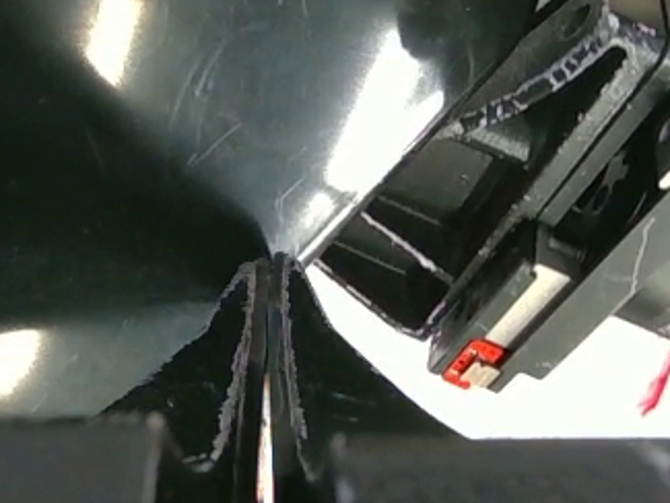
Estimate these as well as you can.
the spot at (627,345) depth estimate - 62.6 cm
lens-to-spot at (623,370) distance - 64.2 cm
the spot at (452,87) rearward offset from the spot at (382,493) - 11.9 cm
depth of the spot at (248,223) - 14.0 cm
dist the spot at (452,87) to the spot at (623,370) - 54.1 cm
